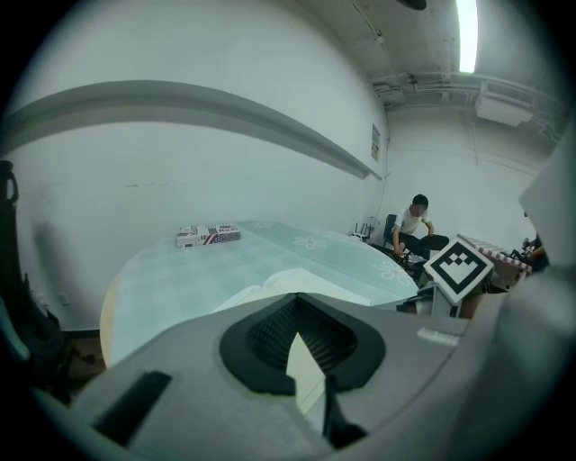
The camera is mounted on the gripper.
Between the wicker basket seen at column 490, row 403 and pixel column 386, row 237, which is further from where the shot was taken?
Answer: Not in this picture.
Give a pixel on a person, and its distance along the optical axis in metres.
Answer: column 411, row 228, 1.53 m
